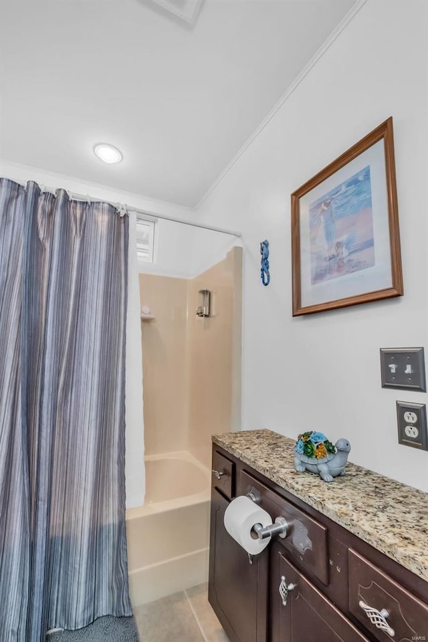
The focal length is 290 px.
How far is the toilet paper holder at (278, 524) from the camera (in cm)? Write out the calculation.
Endpoints: (246, 495), (287, 533)
Physical span ≈ 17.0 cm
Apparent span = √((287 - 246)² + (533 - 495)²) = 56 px
Distance from the camera = focal length × physical span / apparent span = 290 × 17.0 / 56 = 88.0 cm
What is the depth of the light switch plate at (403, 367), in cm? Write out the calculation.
Endpoints: (380, 370), (425, 370)
Physical span ≈ 14.0 cm
Apparent span = 425 - 380 = 45 px
Distance from the camera = focal length × physical span / apparent span = 290 × 14.0 / 45 = 90.2 cm
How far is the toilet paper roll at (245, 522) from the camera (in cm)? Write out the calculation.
Endpoints: (228, 504), (268, 543)
Physical span ≈ 17.6 cm
Apparent span = √((268 - 228)² + (543 - 504)²) = 56 px
Distance from the camera = focal length × physical span / apparent span = 290 × 17.6 / 56 = 91.1 cm
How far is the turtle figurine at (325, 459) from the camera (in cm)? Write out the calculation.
Endpoints: (294, 447), (347, 462)
Physical span ≈ 17.1 cm
Apparent span = √((347 - 294)² + (462 - 447)²) = 55 px
Distance from the camera = focal length × physical span / apparent span = 290 × 17.1 / 55 = 90.2 cm
